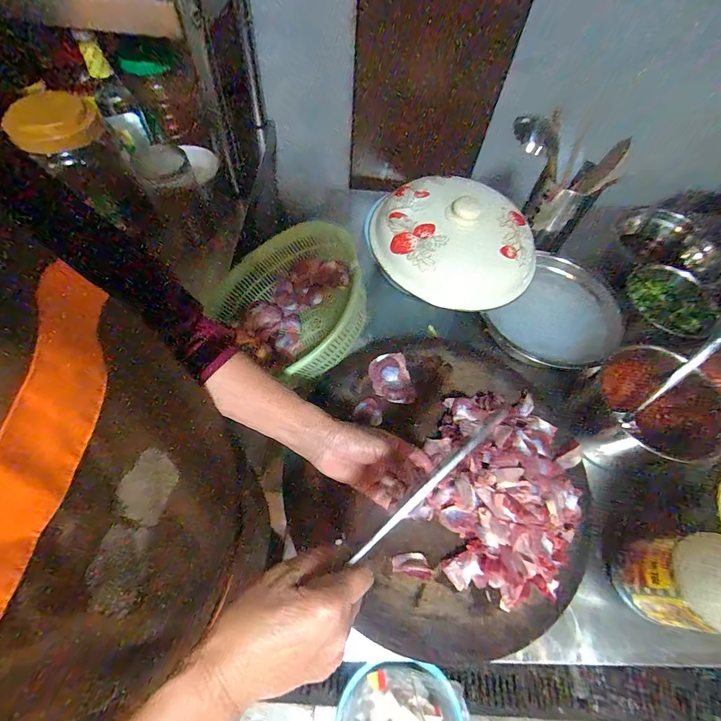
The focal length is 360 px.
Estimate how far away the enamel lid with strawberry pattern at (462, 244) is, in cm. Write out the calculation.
Edge pixels: (367, 240), (533, 240)
Physical span ≈ 26.0 cm
Span in the image = 533 − 367 = 166 px
Depth = focal length × physical span ÷ span in the image = 360 × 26.0 ÷ 166 = 56.4 cm
